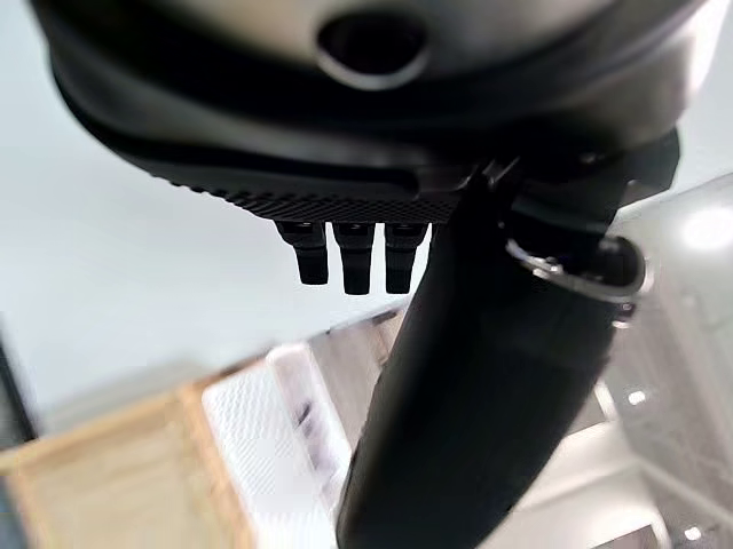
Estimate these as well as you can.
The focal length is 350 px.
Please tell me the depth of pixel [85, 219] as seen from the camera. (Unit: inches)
27.0 inches

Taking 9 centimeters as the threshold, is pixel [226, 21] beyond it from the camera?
no

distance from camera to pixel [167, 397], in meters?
0.579 meters

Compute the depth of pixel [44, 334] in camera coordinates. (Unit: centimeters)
69.9 centimeters

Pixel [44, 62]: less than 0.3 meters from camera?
no

